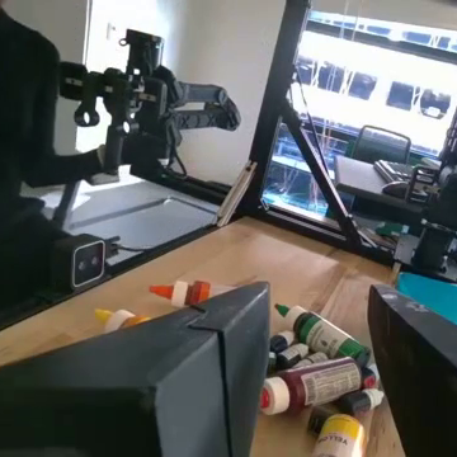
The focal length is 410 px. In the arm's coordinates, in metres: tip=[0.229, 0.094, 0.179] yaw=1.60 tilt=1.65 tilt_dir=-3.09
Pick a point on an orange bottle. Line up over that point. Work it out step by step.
Orange bottle: pixel (185, 293)
Where the gripper would land: below the picture
Error right in the picture ≈ -0.081 m
Error up in the picture ≈ 0.302 m
Picture right, in the arm's axes = (cos(yaw), sin(yaw)) = (cos(1.60), sin(1.60)) = (-0.029, 1.000)
Picture up, in the arm's axes = (-sin(yaw), cos(yaw)) = (-1.000, -0.029)
Move = error right * picture right + error up * picture up = -0.081 * (-0.029, 1.000) + 0.302 * (-1.000, -0.029) = (-0.300, -0.090) m
New position = tip + move = (0.229, 0.094) + (-0.300, -0.090) = (-0.071, 0.004) m
Distance to move = sqrt((-0.300)^2 + (-0.090)^2) = 0.313 m
Lined up before moving (within 0.02 m)? 0.313 >= 0.02, so no
